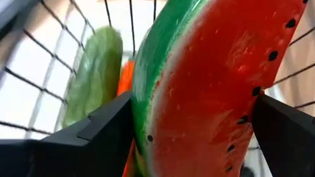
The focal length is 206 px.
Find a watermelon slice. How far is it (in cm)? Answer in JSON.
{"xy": [227, 63], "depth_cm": 7.7}
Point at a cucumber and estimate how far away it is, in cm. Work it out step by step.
Pixel: (95, 76)
Opposite edges: (74, 74), (117, 84)
Span in pixels = √((117 − 74)² + (84 − 74)²) = 44 px
Real span ≈ 4.1 cm
Distance from the camera = focal length × real span ÷ span in pixels = 206 × 4.1 ÷ 44 = 19.2 cm
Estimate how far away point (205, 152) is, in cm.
9.1
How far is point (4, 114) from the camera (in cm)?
23.2
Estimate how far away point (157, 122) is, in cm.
7.7
